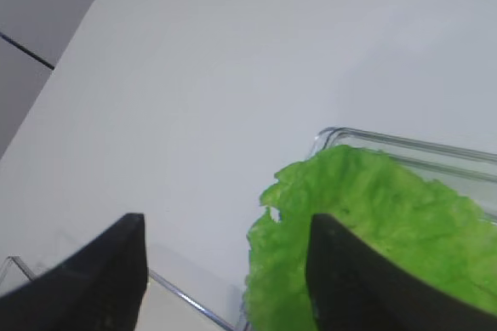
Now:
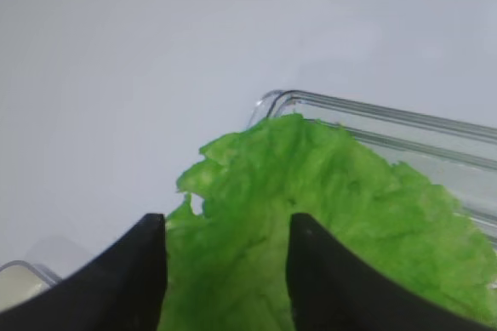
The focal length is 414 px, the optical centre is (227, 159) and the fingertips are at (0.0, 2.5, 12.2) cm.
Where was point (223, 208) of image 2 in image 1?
[289, 214]
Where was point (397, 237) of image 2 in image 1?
[434, 239]
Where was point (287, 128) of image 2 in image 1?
[335, 155]
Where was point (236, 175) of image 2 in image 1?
[296, 191]
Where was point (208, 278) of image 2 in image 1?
[283, 265]
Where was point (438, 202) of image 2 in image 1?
[466, 210]
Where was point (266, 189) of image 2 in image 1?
[323, 201]
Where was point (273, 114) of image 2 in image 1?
[328, 145]
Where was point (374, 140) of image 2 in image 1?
[413, 164]
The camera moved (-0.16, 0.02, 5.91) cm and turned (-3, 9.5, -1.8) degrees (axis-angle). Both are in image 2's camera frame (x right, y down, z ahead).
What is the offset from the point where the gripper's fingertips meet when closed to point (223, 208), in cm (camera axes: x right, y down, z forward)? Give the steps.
Same point in image 1: (289, 214)
Lens distortion: small, but there's too little parallax to triangulate reliably
Depth by eye ~ 14.4 cm
Right of the camera = (x - centre x) * depth / focal length = (223 - 227) * 14.4 / 414 = -0.1 cm
Down from the camera = (y - centre y) * depth / focal length = (208 - 159) * 14.4 / 414 = 1.7 cm
Offset = (right, down, depth) - fingertips = (-0.1, 1.7, 14.4) - (0.0, 2.5, 12.2) = (-0.1, -0.8, 2.2) cm
Between the fingers? no
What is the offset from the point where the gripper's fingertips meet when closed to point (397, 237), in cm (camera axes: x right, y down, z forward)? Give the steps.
Same point in image 1: (434, 239)
Lens distortion: small
With the camera's turn undone = (434, 239) rotated by (3, -9.5, 1.8) degrees = (351, 217)
Disparity in x = 351 - 397 = -46 px
Pixels from centre = 351 - 227 = 124 px
Depth = (focal length * move right - pixels from centre * move ahead) / disparity = (414 * (-0.16) - 124 * 5.91) / (-46) = (-66.24 - 732.84) / (-46) = -799.08 / (-46) = 17.4 cm
Right of the camera = (x - centre x) * depth / focal length = (397 - 227) * 17.4 / 414 = 7.1 cm
Down from the camera = (y - centre y) * depth / focal length = (237 - 159) * 17.4 / 414 = 3.3 cm
Offset = (right, down, depth) - fingertips = (7.1, 3.3, 17.4) - (0.0, 2.5, 12.2) = (7.1, 0.8, 5.2) cm
Between the fingers? no
